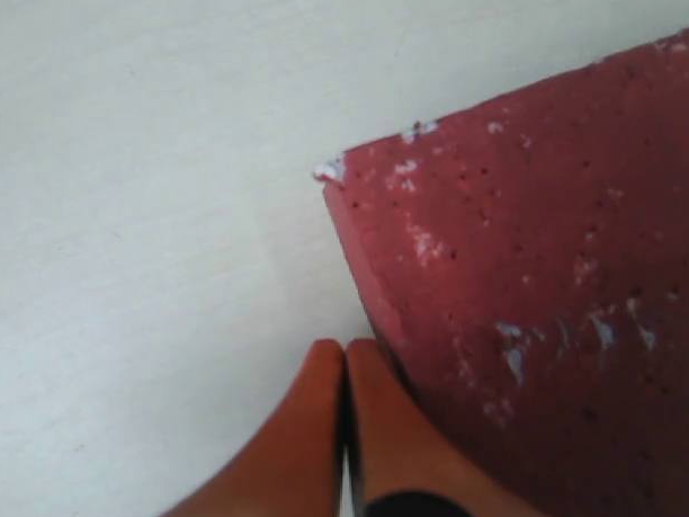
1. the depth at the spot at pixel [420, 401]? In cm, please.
10.1 cm.
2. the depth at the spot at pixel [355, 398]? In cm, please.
9.2 cm.
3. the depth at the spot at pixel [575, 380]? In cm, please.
9.9 cm.
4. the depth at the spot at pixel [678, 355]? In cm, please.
10.0 cm.
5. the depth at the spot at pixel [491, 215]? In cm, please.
10.3 cm.
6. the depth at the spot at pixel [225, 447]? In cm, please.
14.4 cm.
